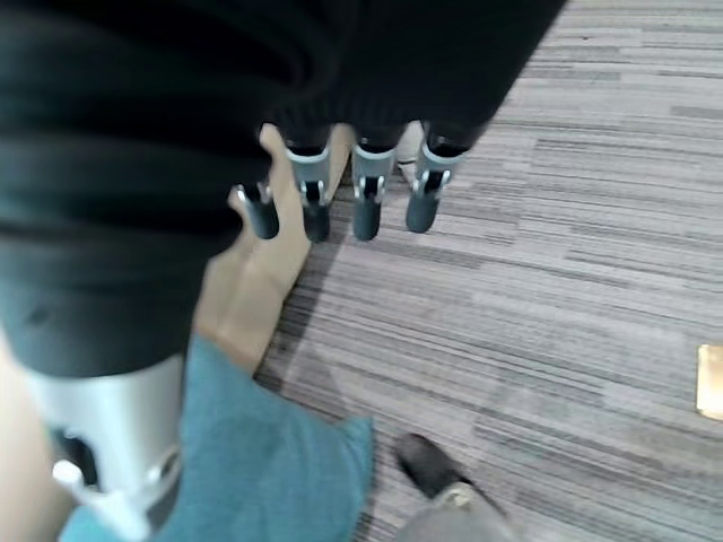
Find the distance between point (449, 111) and the camera. (Unit: inches) Just the number. Answer: 3.1
I'd like to know the distance between point (516, 357) and point (286, 372). (Unit: inches) Just the number. Answer: 16.7
Estimate how far from the lens point (447, 444) is. (Unit: inches) Just the number. Answer: 22.9
Distance of point (584, 481) from the lens in inches? Just the number. Answer: 20.4
Depth estimate for point (269, 159), please. (Unit: inches) Just the number. Answer: 2.6
Estimate, in the real 3D scene, the distance from point (584, 481) to point (449, 111). (Unit: inches) Just the number. Answer: 25.0
What distance separates point (516, 357) from the camera in inches? Just the number. Answer: 24.0
